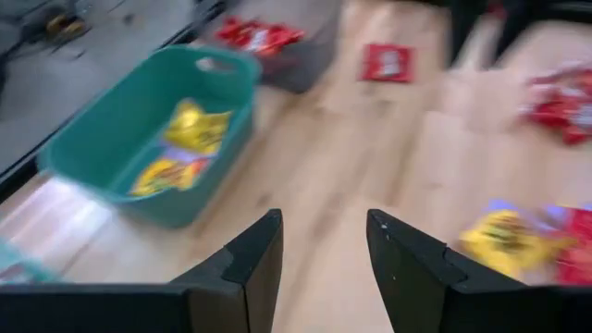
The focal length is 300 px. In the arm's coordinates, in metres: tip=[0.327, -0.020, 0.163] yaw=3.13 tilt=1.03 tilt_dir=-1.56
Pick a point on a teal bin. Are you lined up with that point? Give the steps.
Teal bin: pixel (99, 153)
Spot straight below the gripper: (318, 325)
Offset right in the image: about -0.232 m
Offset up in the image: about 0.162 m
Image right, in the arm's axes = (cos(yaw), sin(yaw)) = (cos(3.13), sin(3.13)) = (-1.000, 0.012)
Image up, in the arm's axes = (-sin(yaw), cos(yaw)) = (-0.012, -1.000)
Move = offset right * image right + offset up * image up = -0.232 * (-1.000, 0.012) + 0.162 * (-0.012, -1.000) = (0.230, -0.165) m
New position = tip + move = (0.327, -0.020) + (0.230, -0.165) = (0.557, -0.185) m
Length of the move = sqrt(0.230^2 + (-0.165)^2) = 0.283 m
Lined up (within 0.02 m)? 0.283 >= 0.02, so no
